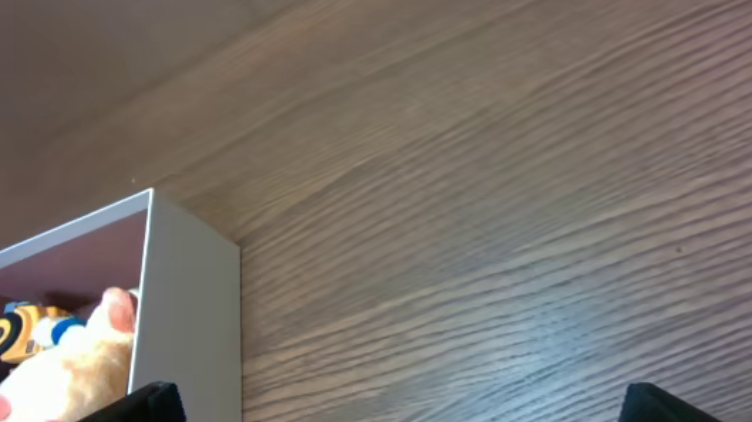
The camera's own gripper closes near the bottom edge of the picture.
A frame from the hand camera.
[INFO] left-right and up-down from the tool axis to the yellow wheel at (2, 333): left 28.5 centimetres, down 12.7 centimetres
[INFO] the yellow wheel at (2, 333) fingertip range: 37.0 centimetres
